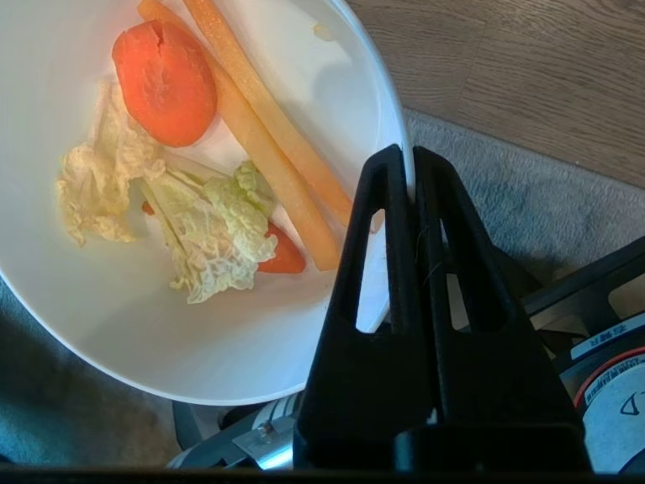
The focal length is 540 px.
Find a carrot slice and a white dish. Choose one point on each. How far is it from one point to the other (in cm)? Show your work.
Carrot slice: pixel (162, 66), depth ≈ 14.8 cm
White dish: pixel (218, 352), depth ≈ 15.1 cm
Gap in the image plane ≈ 8.1 cm
Depth gap = 15.1 − 14.8 = 0.3 cm
Distance = √(gap in the image plane² + depth gap²) = √(8.1² + 0.3²) = 8.1 cm
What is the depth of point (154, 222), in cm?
16.7
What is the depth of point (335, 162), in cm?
15.2
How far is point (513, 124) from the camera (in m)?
0.744
